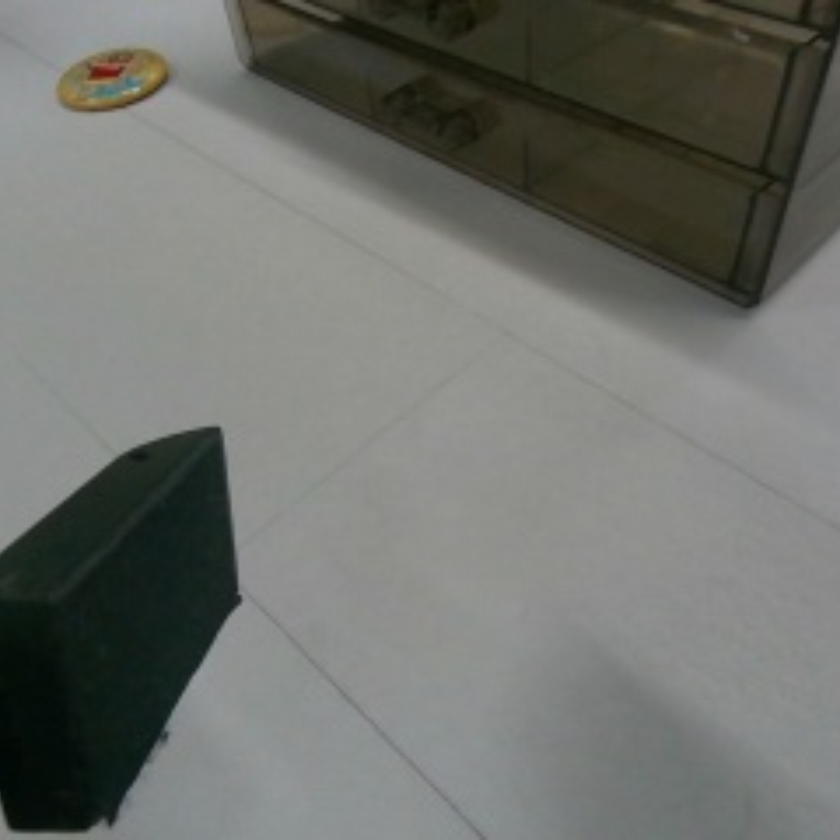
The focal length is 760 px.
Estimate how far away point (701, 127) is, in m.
0.180
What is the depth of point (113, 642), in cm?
6.7
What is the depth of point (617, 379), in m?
0.188
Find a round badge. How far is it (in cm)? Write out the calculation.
Pixel: (120, 78)
Endpoints: (58, 97), (161, 63)
Size in pixels = sqrt((161 - 58)^2 + (97 - 63)^2) = 108 px
True size: about 4.2 cm
Depth = focal length * true size / size in pixels = 760 * 4.2 / 108 = 29.6 cm
